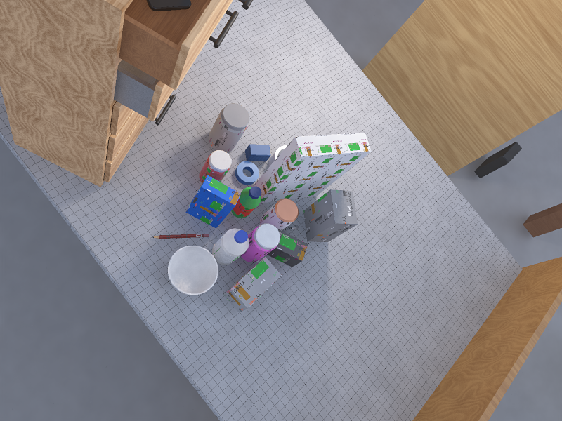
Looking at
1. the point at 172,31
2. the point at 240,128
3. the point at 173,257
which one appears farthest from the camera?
the point at 240,128

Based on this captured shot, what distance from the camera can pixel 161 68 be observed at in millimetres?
721

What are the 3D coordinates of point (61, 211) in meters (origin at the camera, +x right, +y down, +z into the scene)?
(-0.517, 0.002, 1.101)

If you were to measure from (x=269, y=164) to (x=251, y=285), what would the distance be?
0.384 meters

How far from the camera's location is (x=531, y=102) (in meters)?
1.977

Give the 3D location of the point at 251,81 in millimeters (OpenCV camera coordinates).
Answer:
(-92, -397, 1443)

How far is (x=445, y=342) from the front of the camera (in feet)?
4.557

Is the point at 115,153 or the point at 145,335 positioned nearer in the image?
the point at 115,153

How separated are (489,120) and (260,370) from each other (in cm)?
163.6

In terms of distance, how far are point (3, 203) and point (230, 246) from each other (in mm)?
1000

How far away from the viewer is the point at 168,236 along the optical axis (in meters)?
1.170

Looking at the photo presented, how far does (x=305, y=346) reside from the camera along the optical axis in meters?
1.219

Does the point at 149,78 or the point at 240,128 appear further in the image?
the point at 240,128

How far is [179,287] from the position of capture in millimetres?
1129

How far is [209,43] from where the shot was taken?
1432 mm

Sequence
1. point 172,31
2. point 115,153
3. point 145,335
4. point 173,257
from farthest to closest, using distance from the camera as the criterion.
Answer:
point 145,335 → point 173,257 → point 115,153 → point 172,31

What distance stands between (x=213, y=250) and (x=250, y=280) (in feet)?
0.412

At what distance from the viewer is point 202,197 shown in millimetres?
1110

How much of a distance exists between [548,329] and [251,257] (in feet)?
6.415

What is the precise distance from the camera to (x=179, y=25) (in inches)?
31.32

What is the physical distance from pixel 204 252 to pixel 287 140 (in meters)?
0.461

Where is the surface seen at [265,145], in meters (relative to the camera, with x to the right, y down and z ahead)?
(-0.045, -0.185, 1.332)

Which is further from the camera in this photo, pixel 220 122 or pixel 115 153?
pixel 220 122
